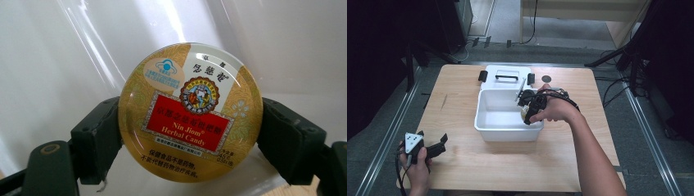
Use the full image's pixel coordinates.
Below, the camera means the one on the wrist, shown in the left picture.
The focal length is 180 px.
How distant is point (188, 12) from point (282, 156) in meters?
0.163

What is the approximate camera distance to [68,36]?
178 mm

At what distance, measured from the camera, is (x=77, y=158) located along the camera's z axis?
0.064 m

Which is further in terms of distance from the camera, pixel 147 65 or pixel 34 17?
pixel 34 17

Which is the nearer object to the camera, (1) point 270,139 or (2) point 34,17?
(1) point 270,139

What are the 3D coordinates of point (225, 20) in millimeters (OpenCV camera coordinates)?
(56, -82, 189)

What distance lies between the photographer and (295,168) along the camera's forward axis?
0.213ft

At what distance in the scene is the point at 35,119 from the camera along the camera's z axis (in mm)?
188

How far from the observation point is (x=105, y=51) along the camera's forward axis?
18.3cm

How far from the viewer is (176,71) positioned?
6.8 centimetres

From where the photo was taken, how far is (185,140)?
7.5 cm

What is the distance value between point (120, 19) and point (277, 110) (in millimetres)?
167

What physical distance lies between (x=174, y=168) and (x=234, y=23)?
17.0cm

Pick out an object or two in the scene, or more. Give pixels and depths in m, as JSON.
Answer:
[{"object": "round candy tin", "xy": [190, 112], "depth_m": 0.072}]

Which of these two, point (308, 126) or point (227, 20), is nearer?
point (308, 126)

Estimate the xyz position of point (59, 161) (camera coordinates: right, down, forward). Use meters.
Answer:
(-0.035, 0.020, 0.055)

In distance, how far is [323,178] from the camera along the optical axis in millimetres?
61

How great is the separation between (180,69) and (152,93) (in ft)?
0.047
